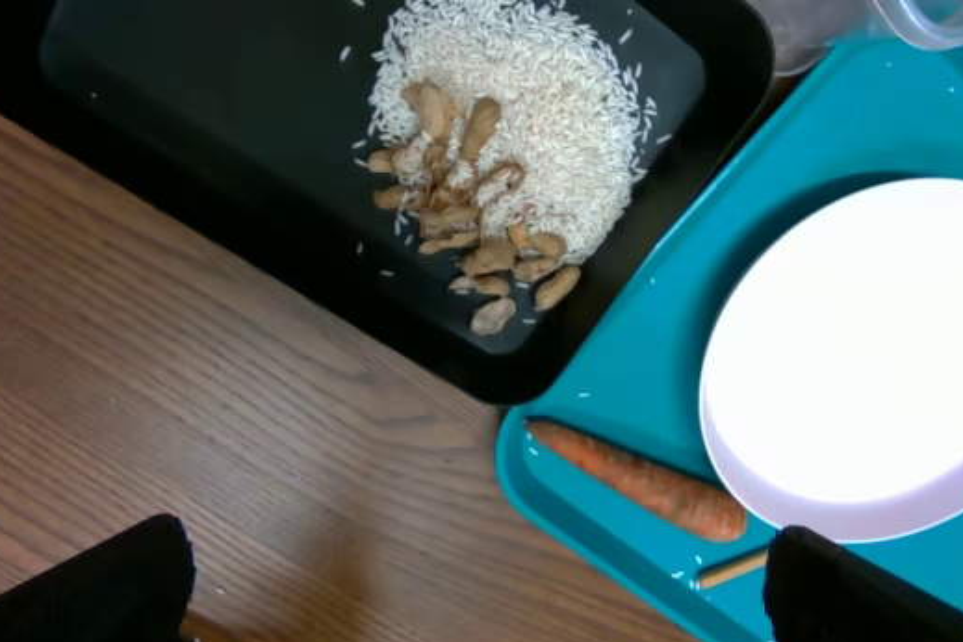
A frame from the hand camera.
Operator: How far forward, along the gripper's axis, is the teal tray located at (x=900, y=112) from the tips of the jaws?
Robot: 219 mm.
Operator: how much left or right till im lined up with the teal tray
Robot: 191 mm right.
